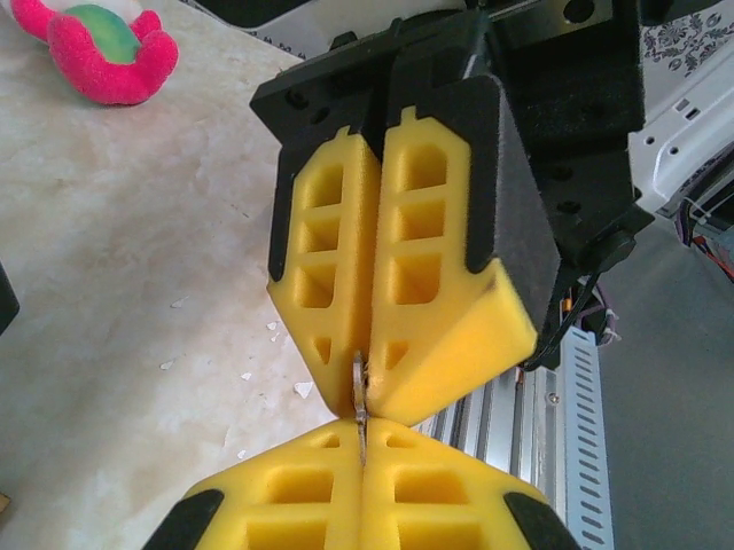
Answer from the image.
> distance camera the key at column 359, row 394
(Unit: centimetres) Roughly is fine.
I'd say 9 centimetres.
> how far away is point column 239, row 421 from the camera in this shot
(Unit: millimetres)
About 304 millimetres from the camera.
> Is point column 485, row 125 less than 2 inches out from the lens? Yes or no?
no
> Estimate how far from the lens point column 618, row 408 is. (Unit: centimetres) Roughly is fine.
It's about 42 centimetres away.
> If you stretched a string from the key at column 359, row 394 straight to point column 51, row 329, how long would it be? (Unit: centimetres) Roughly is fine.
They're about 30 centimetres apart.
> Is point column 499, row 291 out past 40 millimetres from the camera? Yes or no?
yes
